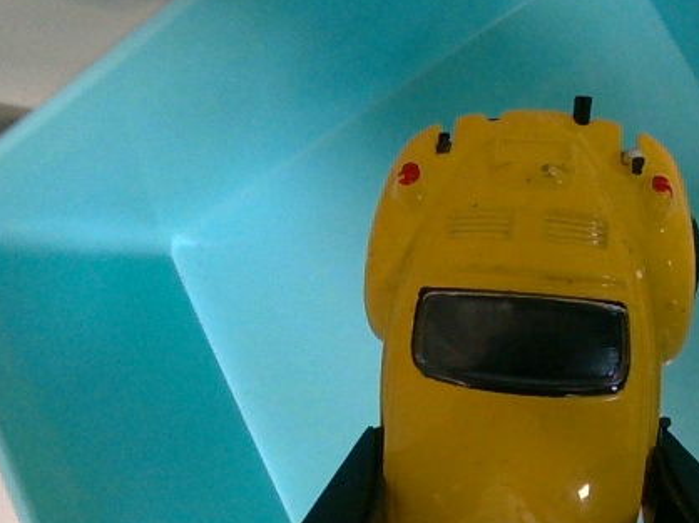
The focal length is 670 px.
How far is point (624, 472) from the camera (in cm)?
8.2
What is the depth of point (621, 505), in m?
0.082
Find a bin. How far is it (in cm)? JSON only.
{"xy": [59, 370], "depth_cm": 21.5}
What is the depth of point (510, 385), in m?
0.081
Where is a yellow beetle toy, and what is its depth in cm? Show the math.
Pixel: (525, 386)
Edge pixels: (383, 349), (659, 388)
Apparent size = √((659 - 383)² + (388 - 349)²) = 279 px
Real size ≈ 3.5 cm
Distance from the camera = focal length × real size / apparent size = 670 × 3.5 / 279 = 8.4 cm
